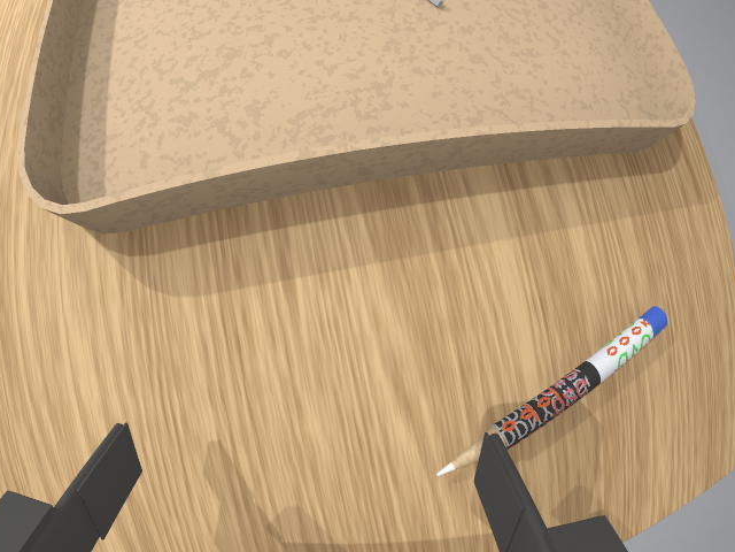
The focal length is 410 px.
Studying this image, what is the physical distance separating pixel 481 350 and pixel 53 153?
0.569 ft

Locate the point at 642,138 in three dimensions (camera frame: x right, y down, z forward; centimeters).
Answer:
(11.0, -5.4, 13.3)

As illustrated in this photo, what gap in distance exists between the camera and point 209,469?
0.12m

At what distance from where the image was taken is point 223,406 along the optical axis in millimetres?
123

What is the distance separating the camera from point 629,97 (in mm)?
151

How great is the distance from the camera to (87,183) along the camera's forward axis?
12.6 centimetres

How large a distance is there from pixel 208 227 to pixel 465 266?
88mm

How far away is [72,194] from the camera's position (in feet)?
0.41

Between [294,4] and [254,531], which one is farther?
[294,4]

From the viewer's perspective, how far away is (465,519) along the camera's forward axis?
0.408 feet

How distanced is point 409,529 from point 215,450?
0.233 ft

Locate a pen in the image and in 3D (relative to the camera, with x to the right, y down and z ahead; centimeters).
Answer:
[569, 386], at (6.8, 3.7, 12.4)

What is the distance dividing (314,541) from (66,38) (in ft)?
0.74

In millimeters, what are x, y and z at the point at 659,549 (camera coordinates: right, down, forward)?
(1055, 961, 977)

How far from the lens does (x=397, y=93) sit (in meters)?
0.14

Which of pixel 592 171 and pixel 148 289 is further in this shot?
pixel 592 171

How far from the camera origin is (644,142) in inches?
5.42
